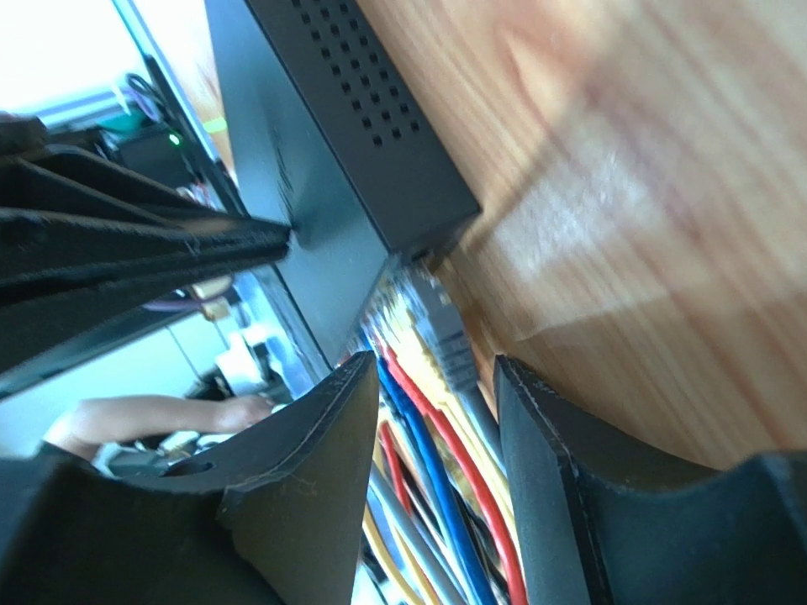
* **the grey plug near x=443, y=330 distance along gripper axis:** 5 millimetres.
